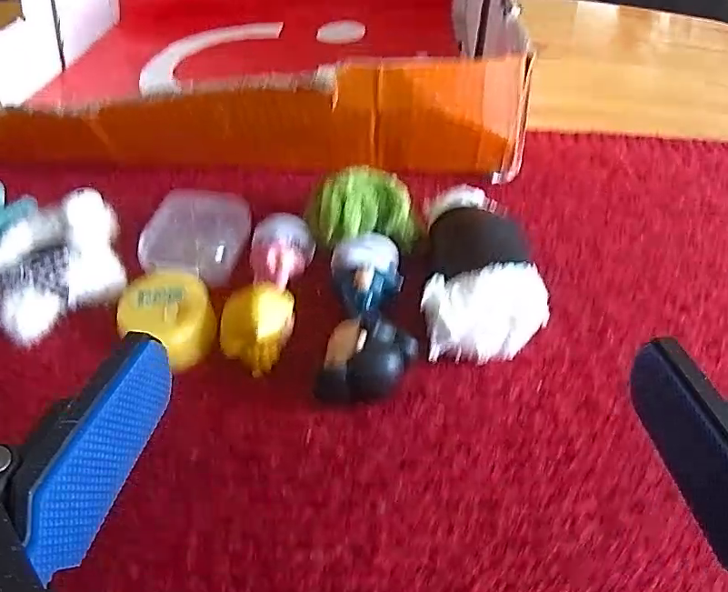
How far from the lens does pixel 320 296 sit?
180 millimetres

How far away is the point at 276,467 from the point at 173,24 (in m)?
0.34

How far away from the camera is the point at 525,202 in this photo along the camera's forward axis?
0.704 ft

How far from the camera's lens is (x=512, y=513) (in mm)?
129

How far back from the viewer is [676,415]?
0.09 m

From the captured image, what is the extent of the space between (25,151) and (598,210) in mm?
258

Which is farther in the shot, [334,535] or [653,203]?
[653,203]

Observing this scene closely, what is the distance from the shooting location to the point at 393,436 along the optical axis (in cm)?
14.6

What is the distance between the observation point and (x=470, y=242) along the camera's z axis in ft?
0.56

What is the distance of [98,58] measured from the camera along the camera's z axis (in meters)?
0.32

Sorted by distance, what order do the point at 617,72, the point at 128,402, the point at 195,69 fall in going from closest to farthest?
1. the point at 128,402
2. the point at 195,69
3. the point at 617,72

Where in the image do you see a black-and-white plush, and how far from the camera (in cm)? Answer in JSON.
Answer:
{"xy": [484, 287], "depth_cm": 15.4}

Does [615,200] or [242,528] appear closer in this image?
[242,528]

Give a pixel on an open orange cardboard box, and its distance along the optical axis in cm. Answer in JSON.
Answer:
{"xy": [239, 137], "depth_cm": 20.9}

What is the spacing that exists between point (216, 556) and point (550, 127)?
24.5 centimetres

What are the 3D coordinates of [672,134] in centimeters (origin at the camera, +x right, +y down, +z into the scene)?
(16.9, -8.2, 26.4)

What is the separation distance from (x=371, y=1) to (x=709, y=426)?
0.36 metres

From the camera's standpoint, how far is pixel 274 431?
0.480 ft

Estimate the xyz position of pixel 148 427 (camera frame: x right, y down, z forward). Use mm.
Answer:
(-42, 28, 104)
